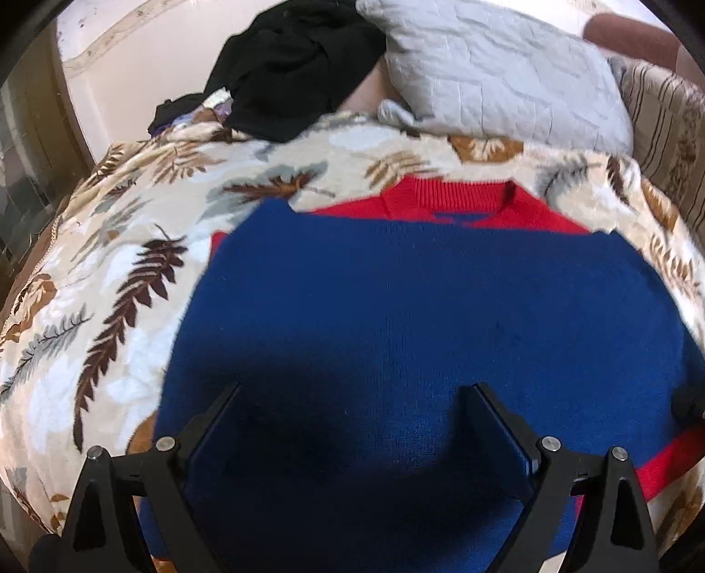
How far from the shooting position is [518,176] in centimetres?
30.5

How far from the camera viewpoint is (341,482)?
91 mm

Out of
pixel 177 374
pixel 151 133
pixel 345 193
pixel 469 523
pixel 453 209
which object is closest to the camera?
pixel 469 523

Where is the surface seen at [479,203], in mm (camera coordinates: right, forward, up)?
(116, 235, 79)

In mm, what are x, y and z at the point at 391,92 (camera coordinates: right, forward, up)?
(71, 435, 366)

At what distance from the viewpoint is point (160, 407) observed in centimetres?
10.9

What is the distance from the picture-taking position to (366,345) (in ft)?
0.43

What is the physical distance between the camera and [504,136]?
0.34 meters

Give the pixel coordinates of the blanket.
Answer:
[105, 267]

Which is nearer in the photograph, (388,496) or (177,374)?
(388,496)

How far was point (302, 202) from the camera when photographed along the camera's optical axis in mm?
270

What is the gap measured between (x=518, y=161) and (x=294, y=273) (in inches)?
14.09

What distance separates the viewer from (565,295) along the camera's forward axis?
0.14 m

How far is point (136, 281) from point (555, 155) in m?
0.55

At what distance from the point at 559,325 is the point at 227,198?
1.047ft

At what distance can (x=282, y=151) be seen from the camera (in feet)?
1.21

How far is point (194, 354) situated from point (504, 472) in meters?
0.15

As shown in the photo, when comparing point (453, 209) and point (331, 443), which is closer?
point (331, 443)
